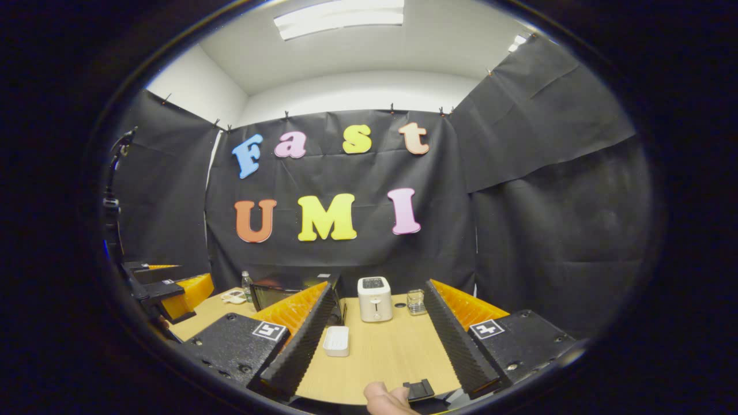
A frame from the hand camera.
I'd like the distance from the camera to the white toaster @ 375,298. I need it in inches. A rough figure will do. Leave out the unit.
24

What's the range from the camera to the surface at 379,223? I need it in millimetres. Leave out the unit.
1081

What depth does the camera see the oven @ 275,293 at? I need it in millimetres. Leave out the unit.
555

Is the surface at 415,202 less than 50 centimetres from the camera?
No.

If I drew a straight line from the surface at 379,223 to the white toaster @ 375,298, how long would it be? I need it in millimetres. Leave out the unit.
554

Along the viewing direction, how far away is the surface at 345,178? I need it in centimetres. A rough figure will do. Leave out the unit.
115

